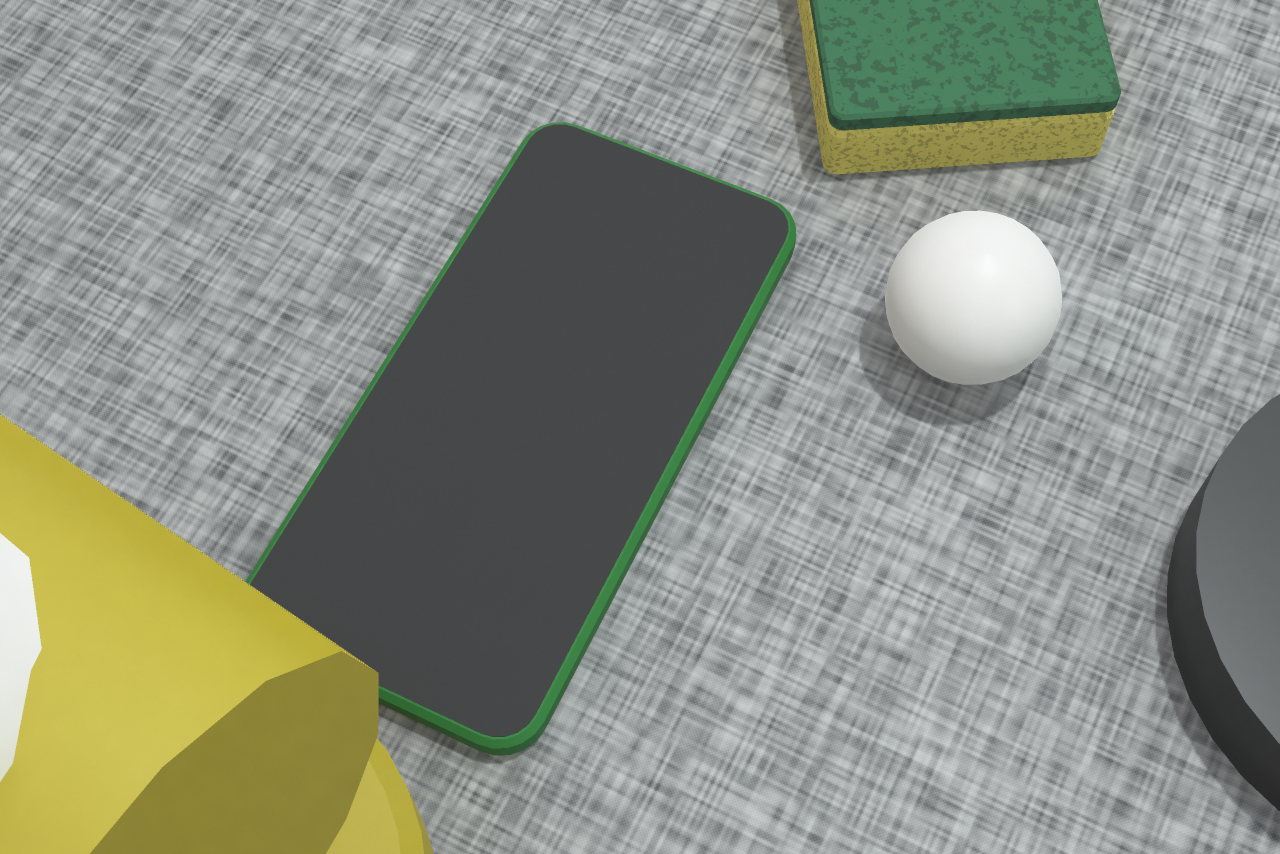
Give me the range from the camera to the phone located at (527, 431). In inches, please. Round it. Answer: Around 16in.
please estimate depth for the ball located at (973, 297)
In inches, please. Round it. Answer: Maybe 15in.
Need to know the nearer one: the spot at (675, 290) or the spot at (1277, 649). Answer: The spot at (1277, 649) is closer.
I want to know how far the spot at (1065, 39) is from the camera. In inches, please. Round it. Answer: Somewhere near 17in.
